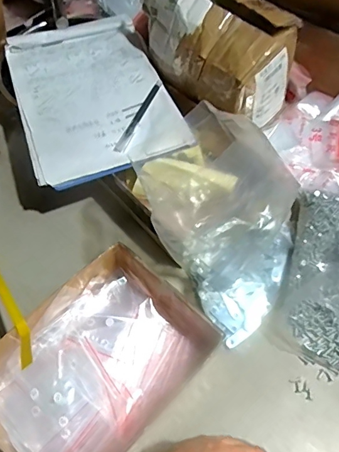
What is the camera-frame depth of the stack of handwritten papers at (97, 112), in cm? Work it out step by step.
Edges: (34, 175), (193, 134)
Real size across the view ≈ 24.9 cm
Size in pixels = √((193 - 34)² + (175 - 134)²) = 164 px
Focal length ≈ 430 px
Distance from the camera = focal length × real size / size in pixels = 430 × 24.9 / 164 = 65.3 cm
